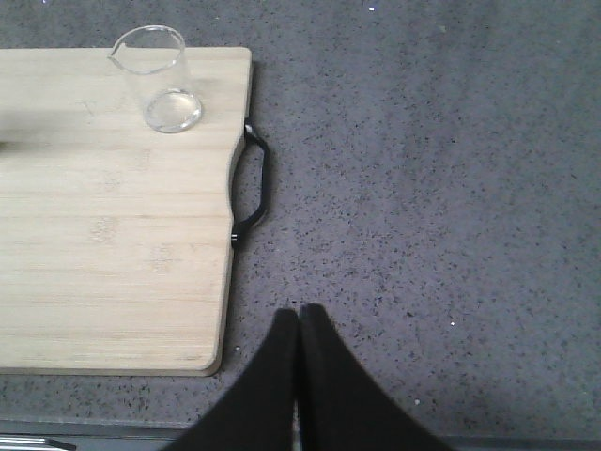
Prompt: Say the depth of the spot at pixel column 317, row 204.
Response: 33.0 centimeters

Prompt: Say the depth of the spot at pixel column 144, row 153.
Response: 33.7 centimeters

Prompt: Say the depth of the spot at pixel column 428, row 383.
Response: 26.0 centimeters

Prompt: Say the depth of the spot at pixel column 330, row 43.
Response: 42.7 centimeters

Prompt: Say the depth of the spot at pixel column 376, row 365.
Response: 26.6 centimeters

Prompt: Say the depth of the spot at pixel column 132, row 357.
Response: 25.2 centimeters

